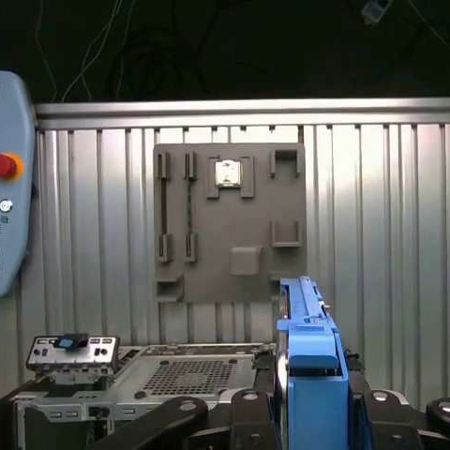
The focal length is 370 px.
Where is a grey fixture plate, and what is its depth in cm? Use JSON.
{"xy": [230, 220], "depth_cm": 50.2}
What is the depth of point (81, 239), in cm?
50.8
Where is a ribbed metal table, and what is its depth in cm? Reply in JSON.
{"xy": [431, 235], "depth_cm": 51.7}
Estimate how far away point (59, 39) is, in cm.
132.0
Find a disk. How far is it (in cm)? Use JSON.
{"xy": [309, 356], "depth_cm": 13.0}
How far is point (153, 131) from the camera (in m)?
0.506
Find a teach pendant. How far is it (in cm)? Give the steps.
Location: (0, 187)
Opposite edges: (8, 71), (8, 292)
Size in the image = 292 − 71 = 221 px
True size ≈ 28.2 cm
Distance from the camera = focal length × true size ÷ size in the image = 370 × 28.2 ÷ 221 = 47.2 cm
